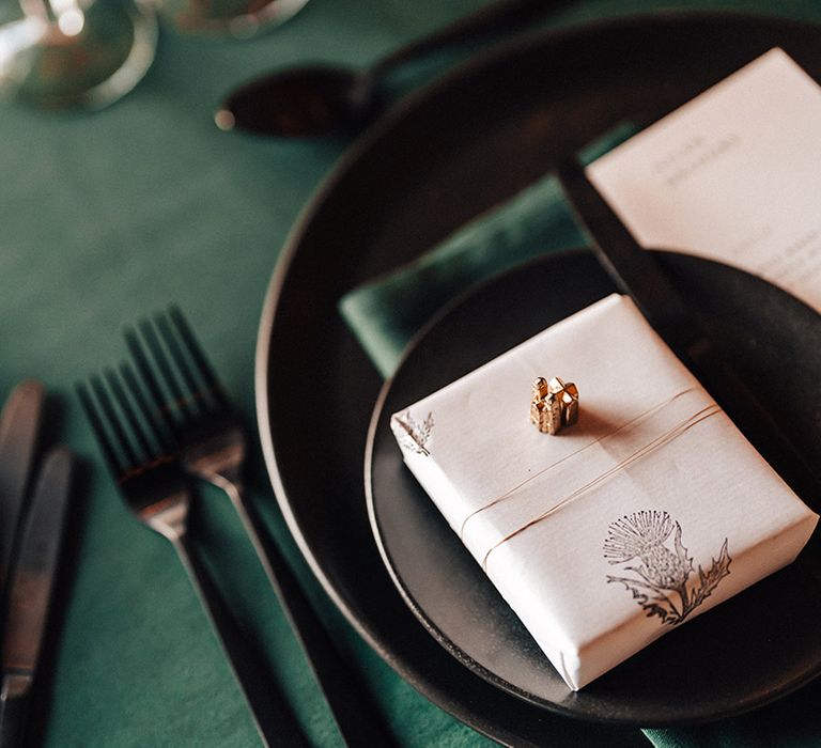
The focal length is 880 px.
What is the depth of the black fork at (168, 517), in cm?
48.1
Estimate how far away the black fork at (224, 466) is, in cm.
48.8
